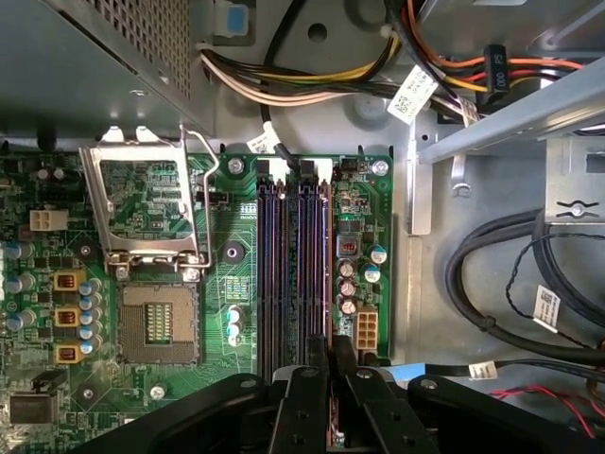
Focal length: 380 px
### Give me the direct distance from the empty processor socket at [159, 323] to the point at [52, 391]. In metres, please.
0.067 metres.

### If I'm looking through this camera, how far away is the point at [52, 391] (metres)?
0.192 metres.

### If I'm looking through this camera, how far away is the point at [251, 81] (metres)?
0.177 metres.

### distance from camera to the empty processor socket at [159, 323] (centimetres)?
19.0 centimetres.

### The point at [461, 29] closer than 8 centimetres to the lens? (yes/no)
No.

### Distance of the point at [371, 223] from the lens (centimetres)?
18.9 centimetres.

